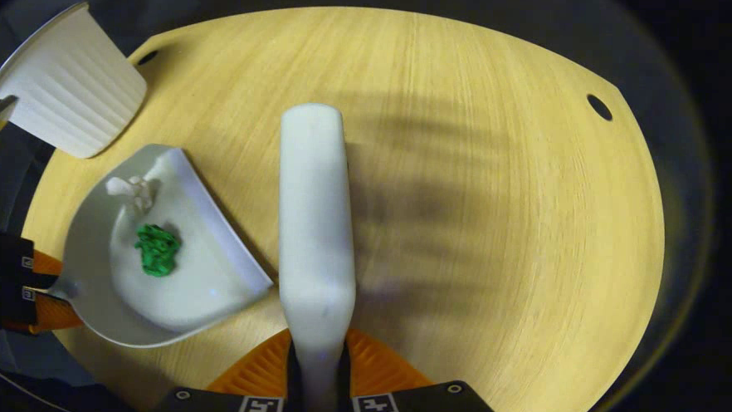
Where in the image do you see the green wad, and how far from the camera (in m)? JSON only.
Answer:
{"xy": [157, 248], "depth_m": 0.151}

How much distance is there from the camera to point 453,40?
0.231 meters

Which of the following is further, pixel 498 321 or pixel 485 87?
pixel 485 87

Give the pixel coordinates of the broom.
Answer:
(315, 236)

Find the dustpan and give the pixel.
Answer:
(191,294)

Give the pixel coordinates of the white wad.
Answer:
[134,190]

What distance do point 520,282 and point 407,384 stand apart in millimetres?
117

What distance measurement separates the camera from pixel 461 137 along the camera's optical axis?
187 mm

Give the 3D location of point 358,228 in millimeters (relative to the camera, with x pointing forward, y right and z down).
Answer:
(167, -4, 16)

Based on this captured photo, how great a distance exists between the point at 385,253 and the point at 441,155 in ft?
0.284

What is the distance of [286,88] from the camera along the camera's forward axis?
20.8 cm

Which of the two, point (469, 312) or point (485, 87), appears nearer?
point (469, 312)

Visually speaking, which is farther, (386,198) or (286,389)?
(386,198)

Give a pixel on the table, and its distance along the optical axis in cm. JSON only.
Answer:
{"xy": [480, 195], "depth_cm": 17.2}

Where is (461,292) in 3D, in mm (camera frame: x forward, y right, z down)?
(152, 62, 60)

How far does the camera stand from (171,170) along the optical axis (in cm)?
18.6

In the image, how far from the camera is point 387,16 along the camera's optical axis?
0.249 m

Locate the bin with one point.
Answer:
[65,99]

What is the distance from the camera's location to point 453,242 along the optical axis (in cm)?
16.2

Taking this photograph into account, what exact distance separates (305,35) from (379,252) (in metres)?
0.272

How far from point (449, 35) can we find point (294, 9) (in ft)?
0.711

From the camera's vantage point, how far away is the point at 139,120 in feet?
0.686

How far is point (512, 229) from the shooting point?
16.4 centimetres
